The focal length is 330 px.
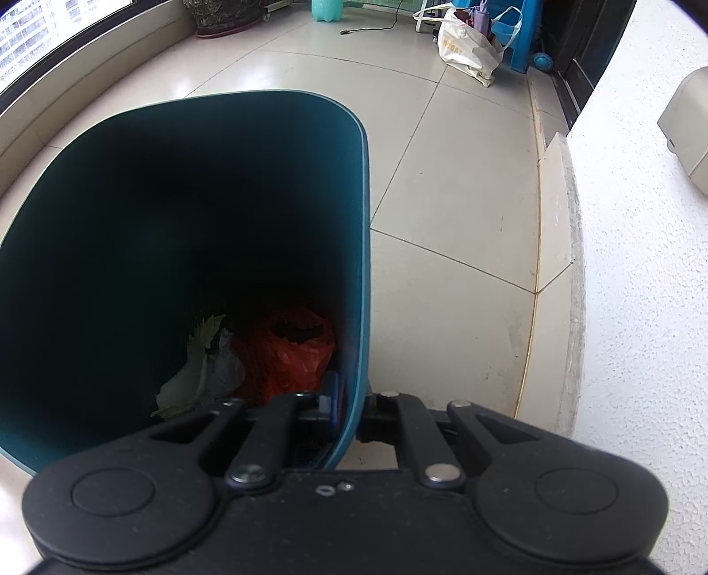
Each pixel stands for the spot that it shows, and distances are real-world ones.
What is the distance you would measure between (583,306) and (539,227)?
9.29 inches

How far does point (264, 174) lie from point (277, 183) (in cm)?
1.1

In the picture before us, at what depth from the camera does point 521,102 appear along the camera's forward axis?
71.9cm

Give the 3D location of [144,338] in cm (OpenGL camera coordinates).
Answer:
(-18.9, -2.8, -24.7)

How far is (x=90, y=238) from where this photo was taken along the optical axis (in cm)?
17.8

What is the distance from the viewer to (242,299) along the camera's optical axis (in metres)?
0.32

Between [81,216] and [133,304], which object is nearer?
[81,216]

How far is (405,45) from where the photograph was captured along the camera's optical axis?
81.3 cm

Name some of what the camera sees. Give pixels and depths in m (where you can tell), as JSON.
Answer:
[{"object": "teal bin", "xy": [361, 248]}, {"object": "red plastic bag", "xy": [292, 354], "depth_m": 0.286}]

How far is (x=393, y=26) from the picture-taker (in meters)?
0.90

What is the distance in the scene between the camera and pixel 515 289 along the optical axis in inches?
18.01

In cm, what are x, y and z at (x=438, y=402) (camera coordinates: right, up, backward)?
(10.0, -11.8, -38.2)

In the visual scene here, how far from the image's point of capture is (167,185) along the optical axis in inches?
7.90

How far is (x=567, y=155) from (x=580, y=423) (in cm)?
47.2

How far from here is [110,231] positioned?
0.19m

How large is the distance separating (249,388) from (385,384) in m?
0.16

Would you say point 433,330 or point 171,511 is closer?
point 171,511
